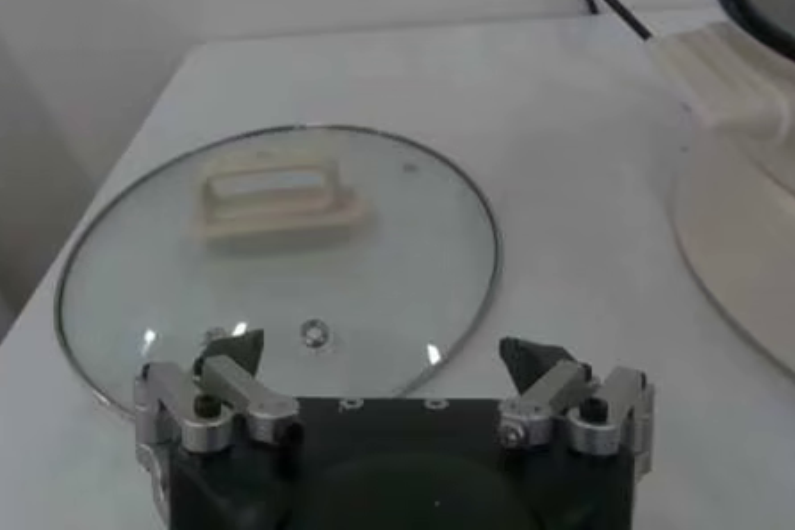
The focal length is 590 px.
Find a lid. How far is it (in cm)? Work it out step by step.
Pixel: (311, 234)
Endpoints: (62, 279), (499, 250)
Size in the image = sqrt((499 - 62)^2 + (279 - 250)^2) = 438 px
Physical size ≈ 27.5 cm
Distance from the camera = focal length * physical size / size in the image = 590 * 27.5 / 438 = 37.0 cm
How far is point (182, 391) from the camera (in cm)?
16.1
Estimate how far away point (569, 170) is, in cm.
42.5
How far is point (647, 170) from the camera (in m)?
0.417
